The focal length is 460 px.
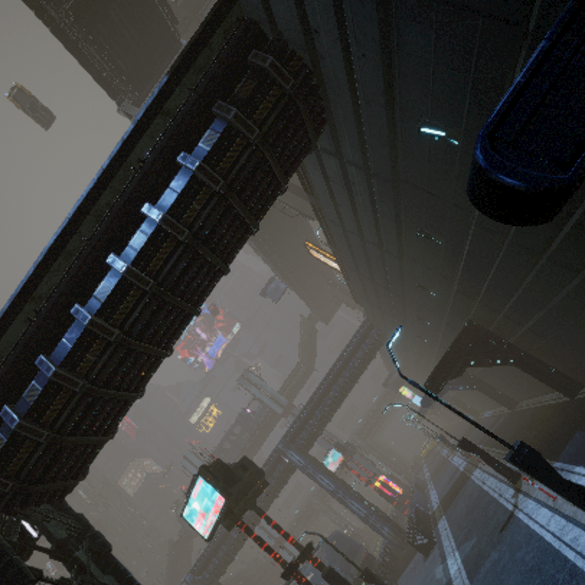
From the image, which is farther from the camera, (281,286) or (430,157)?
(281,286)

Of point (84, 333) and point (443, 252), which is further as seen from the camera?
point (443, 252)

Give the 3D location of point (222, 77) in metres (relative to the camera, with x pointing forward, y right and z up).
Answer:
(10.31, -1.55, 4.63)

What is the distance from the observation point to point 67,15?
21.3 m

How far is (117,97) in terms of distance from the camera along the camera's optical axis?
2637cm

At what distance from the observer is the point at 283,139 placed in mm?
11055

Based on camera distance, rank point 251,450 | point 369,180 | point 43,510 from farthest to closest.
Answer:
point 251,450 > point 369,180 > point 43,510

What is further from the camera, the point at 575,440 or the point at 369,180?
the point at 575,440

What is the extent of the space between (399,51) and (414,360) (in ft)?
127

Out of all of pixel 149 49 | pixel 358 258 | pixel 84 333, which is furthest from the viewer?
pixel 149 49

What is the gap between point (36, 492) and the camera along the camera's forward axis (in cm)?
993

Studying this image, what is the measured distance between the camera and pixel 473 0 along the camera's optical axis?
7146 mm

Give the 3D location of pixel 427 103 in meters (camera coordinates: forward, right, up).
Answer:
(9.77, 2.66, 3.76)

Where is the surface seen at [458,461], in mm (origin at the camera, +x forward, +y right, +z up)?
(37944, 13604, -14055)

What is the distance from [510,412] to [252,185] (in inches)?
1052

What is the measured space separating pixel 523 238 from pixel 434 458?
58258mm

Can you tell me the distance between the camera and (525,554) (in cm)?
1273

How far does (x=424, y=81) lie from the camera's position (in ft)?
30.4

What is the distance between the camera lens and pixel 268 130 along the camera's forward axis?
34.9ft

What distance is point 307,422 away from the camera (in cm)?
3760

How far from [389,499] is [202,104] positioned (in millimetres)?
40524

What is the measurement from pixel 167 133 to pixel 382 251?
11.7 metres

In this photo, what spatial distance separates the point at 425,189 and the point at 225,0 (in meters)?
6.69
